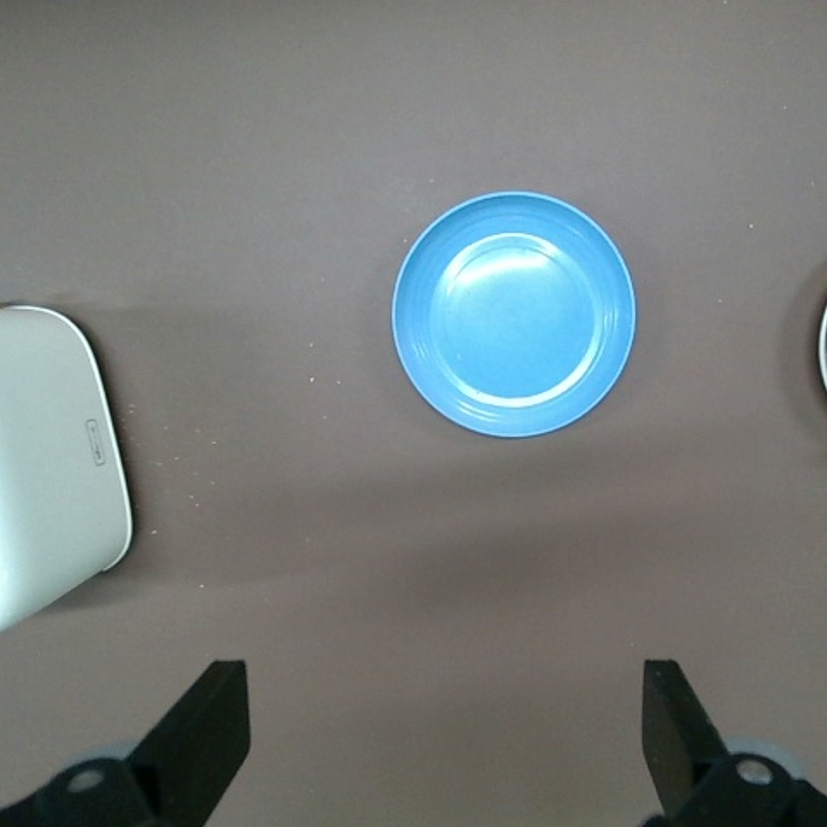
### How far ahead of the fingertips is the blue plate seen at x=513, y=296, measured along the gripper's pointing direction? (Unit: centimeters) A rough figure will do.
41 cm

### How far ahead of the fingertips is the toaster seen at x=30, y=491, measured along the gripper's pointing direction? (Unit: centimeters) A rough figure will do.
29 cm

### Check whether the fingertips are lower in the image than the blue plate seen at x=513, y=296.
Yes

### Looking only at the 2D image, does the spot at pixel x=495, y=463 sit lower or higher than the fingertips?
Higher

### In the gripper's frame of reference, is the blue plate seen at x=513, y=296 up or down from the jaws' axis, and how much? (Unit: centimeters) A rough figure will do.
13 cm up

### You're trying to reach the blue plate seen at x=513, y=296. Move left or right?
Right

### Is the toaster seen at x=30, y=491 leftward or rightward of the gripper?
Left

